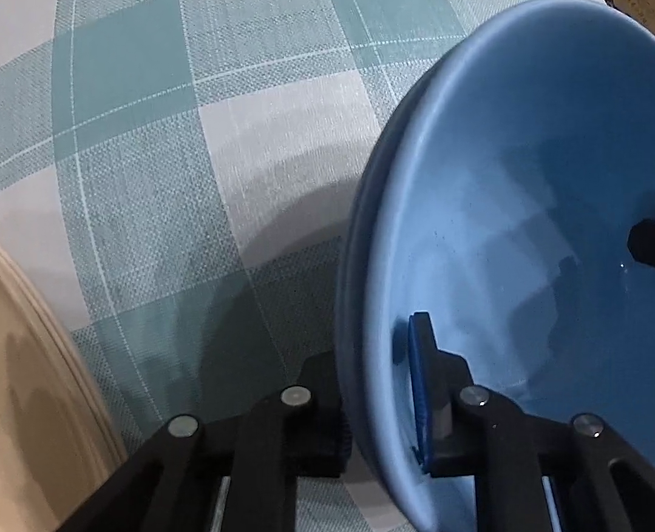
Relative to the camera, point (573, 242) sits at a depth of 141 millimetres.
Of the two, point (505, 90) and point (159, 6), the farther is point (159, 6).
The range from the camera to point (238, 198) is 151 millimetres.
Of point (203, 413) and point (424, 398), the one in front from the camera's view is point (424, 398).
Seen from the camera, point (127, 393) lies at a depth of 141 millimetres.
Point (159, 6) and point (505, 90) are 168 millimetres apart.
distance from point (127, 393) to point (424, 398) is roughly 131 millimetres
